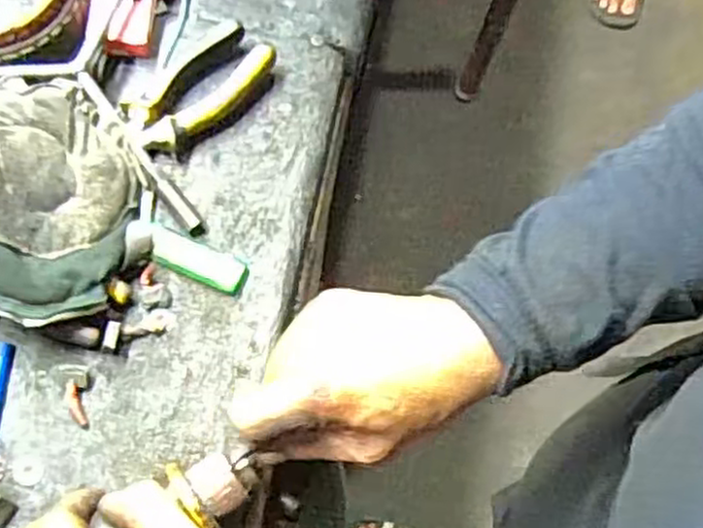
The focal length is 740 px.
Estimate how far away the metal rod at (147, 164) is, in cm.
49.0
